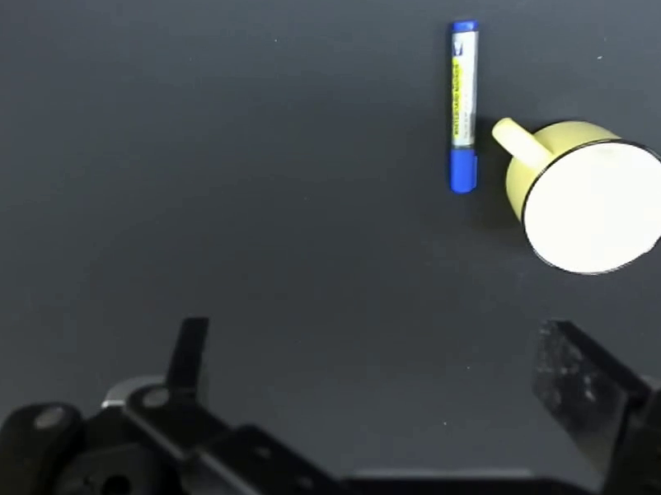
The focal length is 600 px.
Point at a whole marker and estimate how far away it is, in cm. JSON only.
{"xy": [464, 103], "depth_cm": 45.4}
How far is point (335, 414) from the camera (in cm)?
61.9
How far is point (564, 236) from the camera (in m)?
0.411
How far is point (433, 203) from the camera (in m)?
0.508
